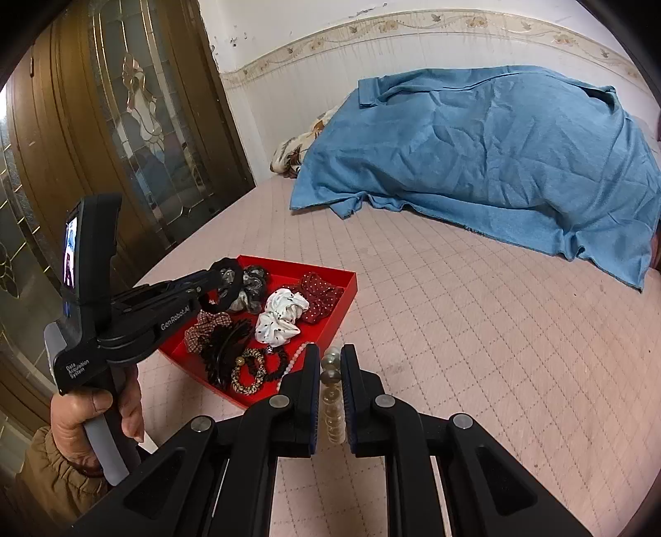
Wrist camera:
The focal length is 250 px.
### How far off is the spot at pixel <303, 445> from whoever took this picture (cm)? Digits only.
6.1

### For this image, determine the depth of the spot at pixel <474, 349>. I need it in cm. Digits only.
27.3

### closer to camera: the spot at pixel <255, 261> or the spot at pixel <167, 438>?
spot at pixel <167, 438>

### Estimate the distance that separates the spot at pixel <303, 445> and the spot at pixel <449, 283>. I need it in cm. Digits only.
36.2

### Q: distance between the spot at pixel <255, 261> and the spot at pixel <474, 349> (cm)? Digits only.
38.7

